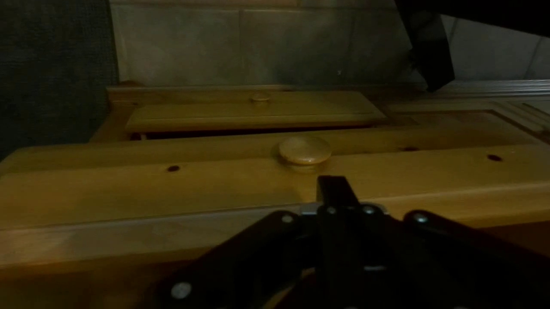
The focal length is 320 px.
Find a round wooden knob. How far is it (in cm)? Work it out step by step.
Pixel: (304, 150)
Edges: (279, 150), (331, 150)
Apparent size = 331 - 279 = 52 px
True size ~ 4.3 cm
Depth = focal length * true size / apparent size = 320 * 4.3 / 52 = 26.5 cm
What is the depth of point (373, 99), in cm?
86.8
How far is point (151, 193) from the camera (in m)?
0.236
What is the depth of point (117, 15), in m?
0.779
